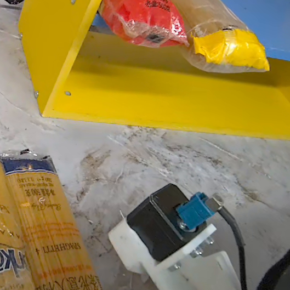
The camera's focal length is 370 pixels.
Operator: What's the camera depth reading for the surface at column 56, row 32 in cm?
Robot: approx. 44.4 centimeters
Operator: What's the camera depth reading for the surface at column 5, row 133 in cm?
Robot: approx. 41.7 centimeters
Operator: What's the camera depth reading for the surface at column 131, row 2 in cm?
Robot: approx. 35.7 centimeters
